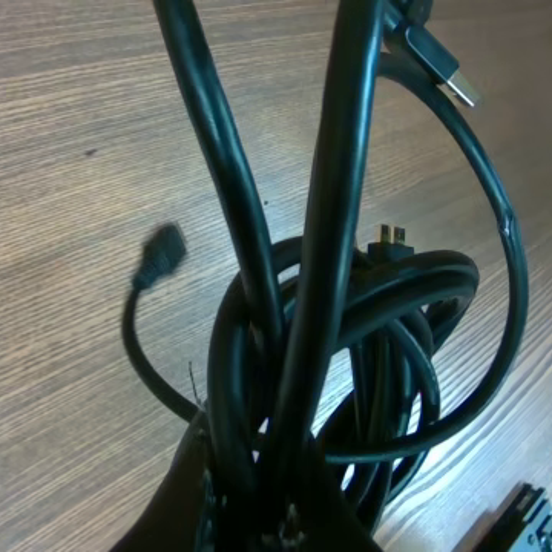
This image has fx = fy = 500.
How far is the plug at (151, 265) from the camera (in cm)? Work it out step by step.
Actual span ≈ 4.5 cm
Edge pixels: (133, 286), (179, 233)
Span in the image = √((179 - 133)² + (286 - 233)²) = 70 px
Depth = focal length · actual span / span in the image = 500 · 4.5 / 70 = 32.1 cm
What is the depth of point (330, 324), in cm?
7.4
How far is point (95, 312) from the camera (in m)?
0.290
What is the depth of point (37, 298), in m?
0.273
